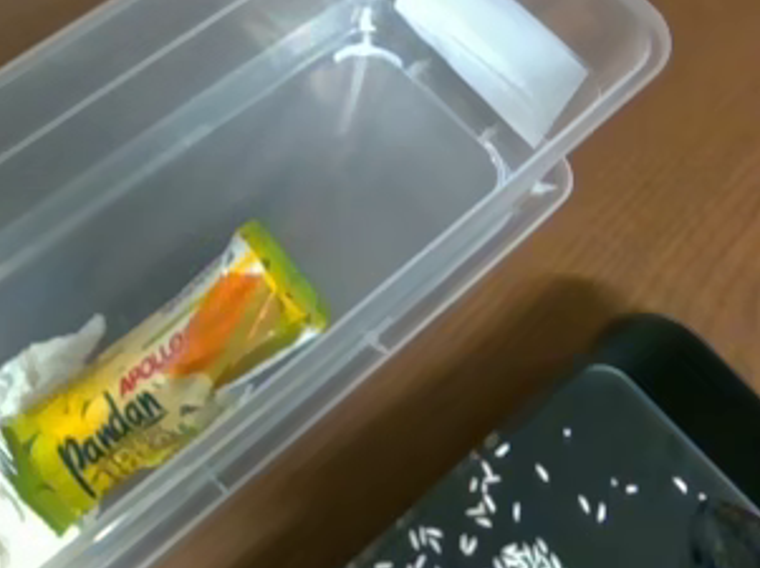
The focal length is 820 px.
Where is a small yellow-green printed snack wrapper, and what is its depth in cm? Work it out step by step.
Pixel: (109, 425)
Opposite edges: (21, 495), (293, 270)
Apparent size = sqrt((293 - 21)**2 + (495 - 270)**2) = 353 px
Physical size ~ 13.1 cm
Distance = focal length * physical size / apparent size = 820 * 13.1 / 353 = 30.4 cm
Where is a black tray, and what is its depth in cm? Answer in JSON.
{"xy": [655, 437], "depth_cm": 32.3}
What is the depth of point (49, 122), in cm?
28.4
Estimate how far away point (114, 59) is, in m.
0.283
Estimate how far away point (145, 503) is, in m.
0.238
